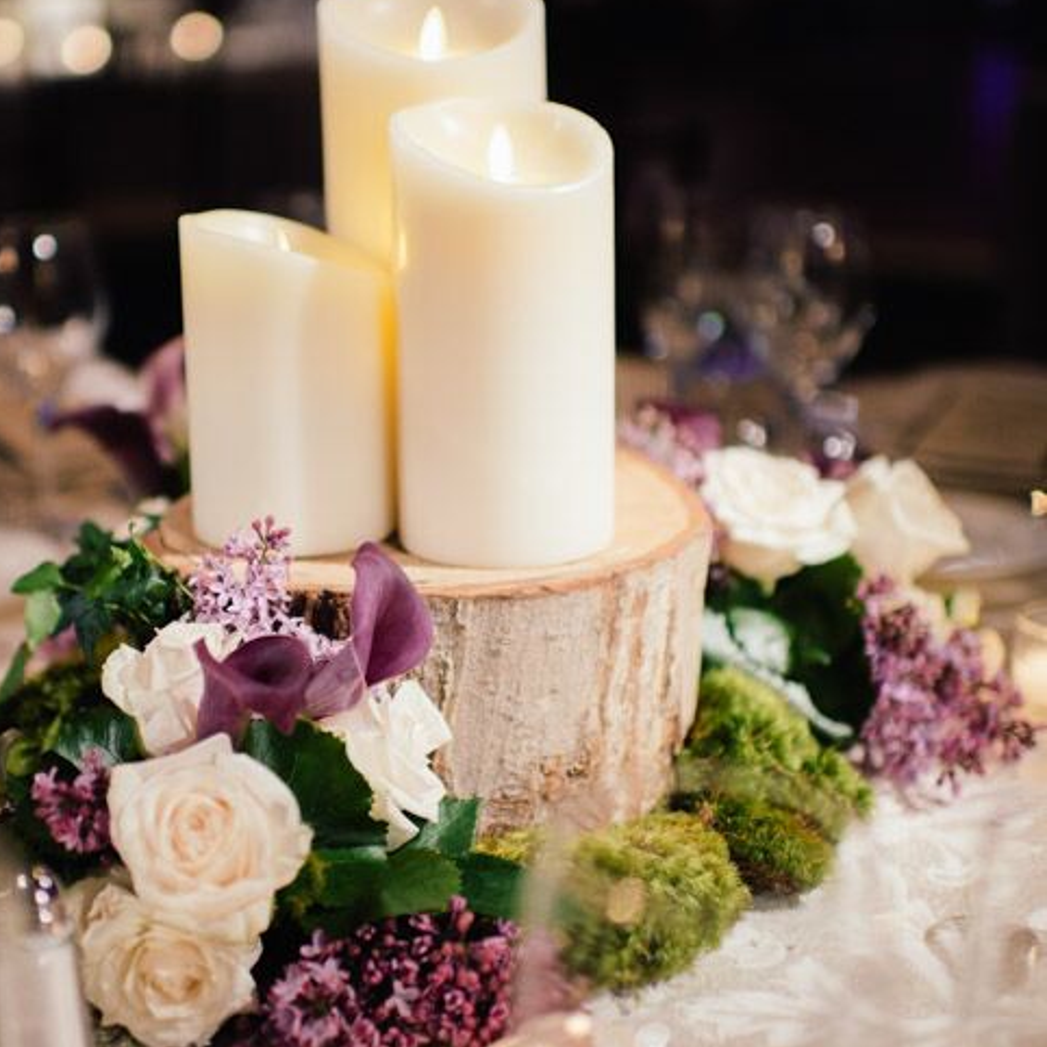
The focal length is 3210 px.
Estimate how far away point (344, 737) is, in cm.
122.7
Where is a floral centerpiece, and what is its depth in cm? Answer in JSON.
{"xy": [246, 817], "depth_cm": 117.1}
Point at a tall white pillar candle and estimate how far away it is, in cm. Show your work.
Position in the image: (505, 331)
Edge pixels: (500, 105), (509, 565)
Apparent size = √((509 − 500)² + (565 − 105)²) = 460 px
Real size ≈ 18.7 cm
Depth = focal length × real size / apparent size = 3210 × 18.7 / 460 = 130.5 cm
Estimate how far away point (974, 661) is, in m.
1.437
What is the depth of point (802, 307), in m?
1.868
